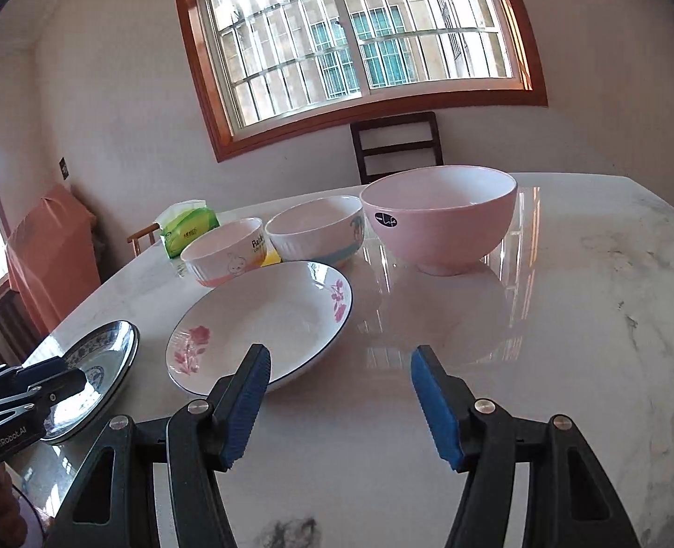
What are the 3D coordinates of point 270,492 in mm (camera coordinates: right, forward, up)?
(-37, 122, -120)

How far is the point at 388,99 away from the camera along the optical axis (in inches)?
38.22

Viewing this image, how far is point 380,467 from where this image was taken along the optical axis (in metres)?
0.125

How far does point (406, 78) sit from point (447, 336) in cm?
127.8

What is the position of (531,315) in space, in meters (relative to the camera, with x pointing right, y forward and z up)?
(0.149, 0.183, -0.032)

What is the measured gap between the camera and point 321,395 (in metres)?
0.178

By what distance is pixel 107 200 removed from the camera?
1.592 m

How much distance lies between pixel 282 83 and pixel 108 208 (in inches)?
62.57

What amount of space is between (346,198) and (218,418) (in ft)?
1.009

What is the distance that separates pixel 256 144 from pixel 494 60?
1.182 meters

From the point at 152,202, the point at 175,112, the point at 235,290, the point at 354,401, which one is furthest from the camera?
the point at 152,202

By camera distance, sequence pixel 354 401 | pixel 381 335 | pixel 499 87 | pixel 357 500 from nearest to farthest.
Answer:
pixel 357 500
pixel 354 401
pixel 381 335
pixel 499 87

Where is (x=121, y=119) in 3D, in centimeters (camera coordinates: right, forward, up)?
(-135.6, 123.4, 97.2)

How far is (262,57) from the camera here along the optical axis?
1.130 metres

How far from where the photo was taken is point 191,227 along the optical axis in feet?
1.775

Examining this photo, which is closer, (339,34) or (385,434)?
(385,434)

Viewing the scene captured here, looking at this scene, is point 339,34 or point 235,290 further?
point 339,34

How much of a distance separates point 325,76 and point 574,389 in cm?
144.1

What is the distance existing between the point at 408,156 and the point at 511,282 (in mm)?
978

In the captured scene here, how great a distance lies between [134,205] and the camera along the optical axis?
1.555 m

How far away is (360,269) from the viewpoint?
0.308 meters

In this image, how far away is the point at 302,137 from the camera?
1128mm

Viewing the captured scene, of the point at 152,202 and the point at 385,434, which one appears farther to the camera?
the point at 152,202
